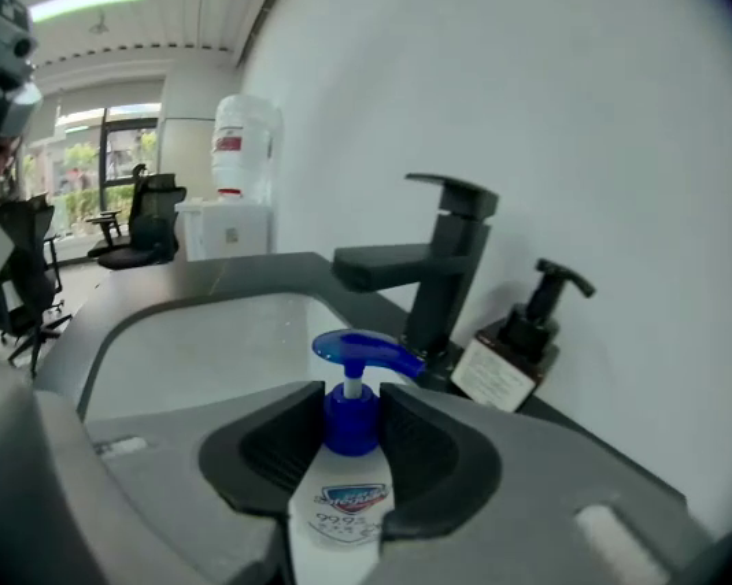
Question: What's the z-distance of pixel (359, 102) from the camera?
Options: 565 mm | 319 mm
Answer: 319 mm

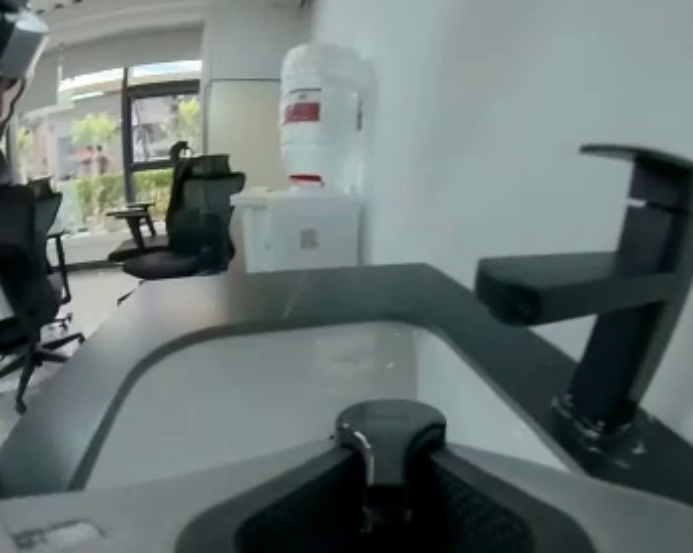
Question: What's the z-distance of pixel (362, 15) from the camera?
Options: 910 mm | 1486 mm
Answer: 910 mm

